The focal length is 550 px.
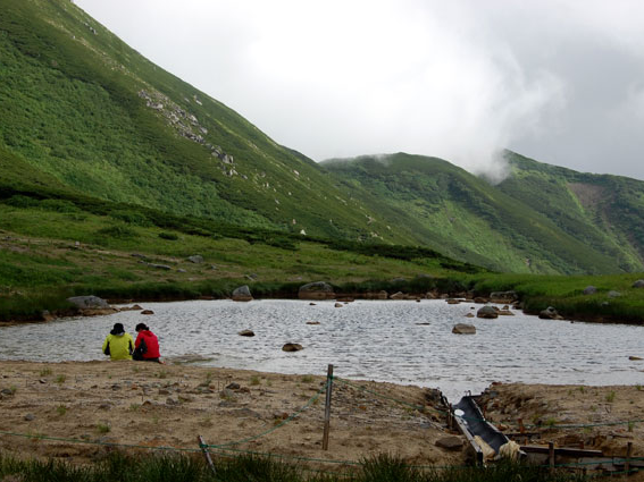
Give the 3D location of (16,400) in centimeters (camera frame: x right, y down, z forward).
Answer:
(-802, 421, 1448)

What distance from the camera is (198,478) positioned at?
28.8 ft

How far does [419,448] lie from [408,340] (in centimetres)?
2345

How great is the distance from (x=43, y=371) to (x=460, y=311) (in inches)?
1775

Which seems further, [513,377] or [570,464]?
[513,377]

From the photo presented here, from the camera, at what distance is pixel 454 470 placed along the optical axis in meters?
9.83

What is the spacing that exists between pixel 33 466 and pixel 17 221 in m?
74.0

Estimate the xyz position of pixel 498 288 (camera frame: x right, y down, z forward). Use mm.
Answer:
(24942, 6779, 78389)

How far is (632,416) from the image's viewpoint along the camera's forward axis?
1500cm

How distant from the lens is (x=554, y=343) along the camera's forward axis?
34.9 metres

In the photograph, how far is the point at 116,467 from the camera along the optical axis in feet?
31.1

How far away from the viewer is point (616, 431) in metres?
13.4

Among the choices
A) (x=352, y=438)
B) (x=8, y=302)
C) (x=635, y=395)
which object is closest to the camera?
(x=352, y=438)

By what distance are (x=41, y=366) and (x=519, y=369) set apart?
2074cm

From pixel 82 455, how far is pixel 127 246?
222 ft

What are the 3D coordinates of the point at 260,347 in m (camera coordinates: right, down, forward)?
(-3.48, 6.06, 31.32)

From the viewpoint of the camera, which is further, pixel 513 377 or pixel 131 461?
pixel 513 377

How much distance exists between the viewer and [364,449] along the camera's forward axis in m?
12.1

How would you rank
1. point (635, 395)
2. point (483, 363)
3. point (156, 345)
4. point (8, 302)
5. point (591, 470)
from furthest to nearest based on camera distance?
1. point (8, 302)
2. point (483, 363)
3. point (156, 345)
4. point (635, 395)
5. point (591, 470)

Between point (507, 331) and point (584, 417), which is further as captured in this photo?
point (507, 331)

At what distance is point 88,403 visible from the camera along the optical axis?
47.7ft

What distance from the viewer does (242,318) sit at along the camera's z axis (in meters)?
45.1

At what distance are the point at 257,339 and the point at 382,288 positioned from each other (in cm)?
4499
